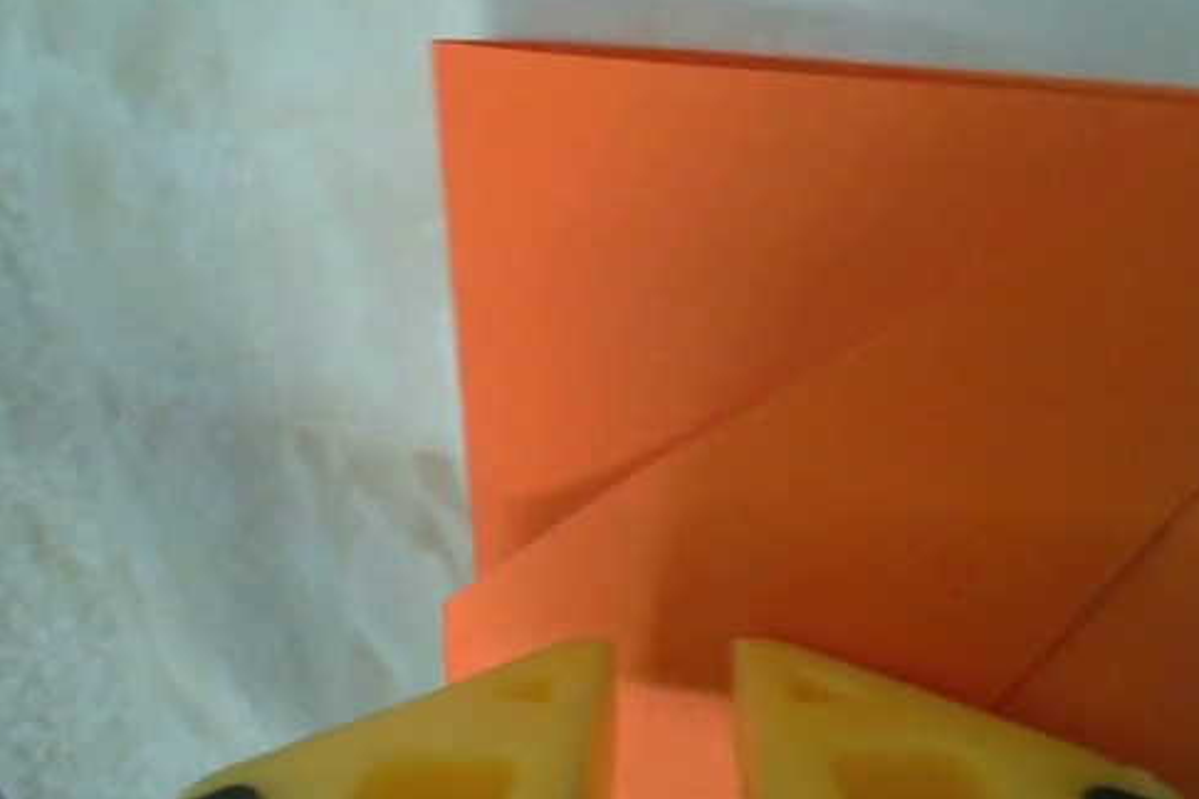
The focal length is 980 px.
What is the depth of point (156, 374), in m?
0.194
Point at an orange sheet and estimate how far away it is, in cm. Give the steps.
Position in the image: (953, 498)
Edge pixels: (944, 76), (968, 699)
Size in the image = √((968 − 944)² + (699 − 76)²) = 623 px
Physical size ≈ 4.8 cm
Depth = focal length × physical size / size in the image = 980 × 4.8 / 623 = 7.6 cm
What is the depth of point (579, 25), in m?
0.095
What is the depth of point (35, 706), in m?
0.358
